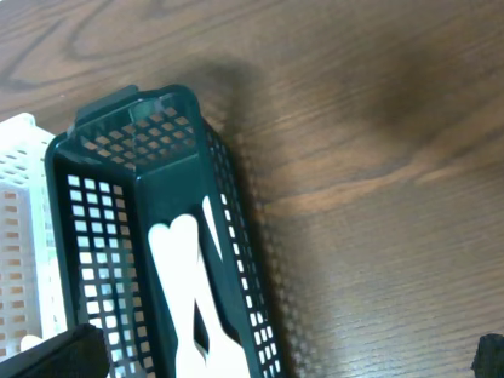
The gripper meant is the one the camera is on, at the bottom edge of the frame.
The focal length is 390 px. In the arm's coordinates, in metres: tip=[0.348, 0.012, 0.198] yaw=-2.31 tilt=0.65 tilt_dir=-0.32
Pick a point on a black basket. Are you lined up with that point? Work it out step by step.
Black basket: pixel (138, 159)
Going straight down, the gripper lands at: (370, 305)
Gap right in the picture ≈ -0.185 m
Gap up in the picture ≈ 0.117 m
Picture right, in the arm's axes = (cos(yaw), sin(yaw)) = (cos(-2.31), sin(-2.31)) = (-0.674, -0.739)
Picture up, in the arm's axes = (-sin(yaw), cos(yaw)) = (0.739, -0.674)
Move = gap right × picture right + gap up × picture up = -0.185 × (-0.674, -0.739) + 0.117 × (0.739, -0.674) = (0.211, 0.058) m
Target = tip + move = (0.348, 0.012) + (0.211, 0.058) = (0.559, 0.070) m
Length of the move = √(0.211² + 0.058²) = 0.219 m
Lined up (within 0.02 m)? 0.219 ≥ 0.02, so no
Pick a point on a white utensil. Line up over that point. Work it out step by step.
White utensil: pixel (173, 242)
Going straight down, the gripper lands at: (370, 305)
Gap right in the picture ≈ -0.158 m
Gap up in the picture ≈ 0.048 m
Picture right, in the arm's axes = (cos(yaw), sin(yaw)) = (cos(-2.31), sin(-2.31)) = (-0.674, -0.739)
Picture up, in the arm's axes = (-sin(yaw), cos(yaw)) = (0.739, -0.674)
Move = gap right × picture right + gap up × picture up = -0.158 × (-0.674, -0.739) + 0.048 × (0.739, -0.674) = (0.142, 0.084) m
Target = tip + move = (0.348, 0.012) + (0.142, 0.084) = (0.490, 0.096) m
Length of the move = √(0.142² + 0.084²) = 0.165 m
Lined up already (within 0.02 m)? 0.165 ≥ 0.02, so no
